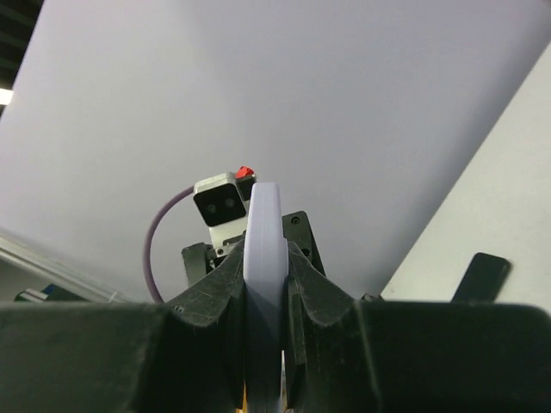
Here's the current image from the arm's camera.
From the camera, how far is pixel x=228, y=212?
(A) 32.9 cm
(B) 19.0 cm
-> (A)
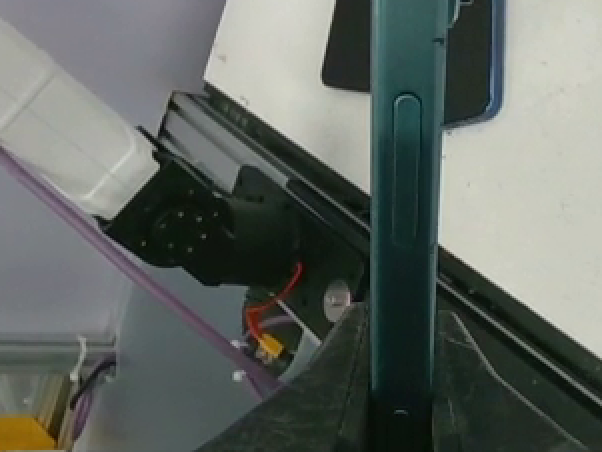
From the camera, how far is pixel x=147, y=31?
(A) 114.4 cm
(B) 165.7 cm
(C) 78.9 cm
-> (C)
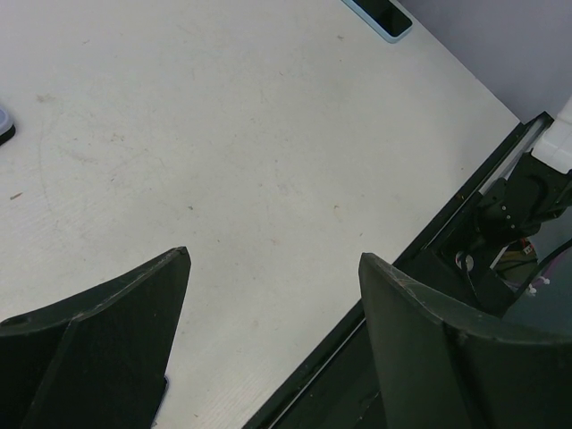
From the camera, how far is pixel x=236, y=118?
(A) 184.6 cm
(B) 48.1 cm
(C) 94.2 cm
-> (B)
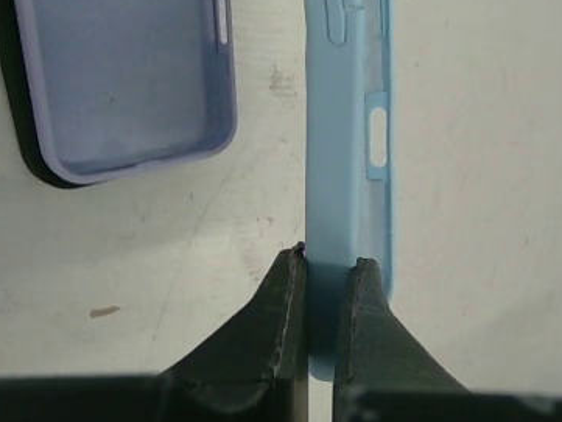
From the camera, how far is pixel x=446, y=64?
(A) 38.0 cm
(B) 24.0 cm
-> (A)
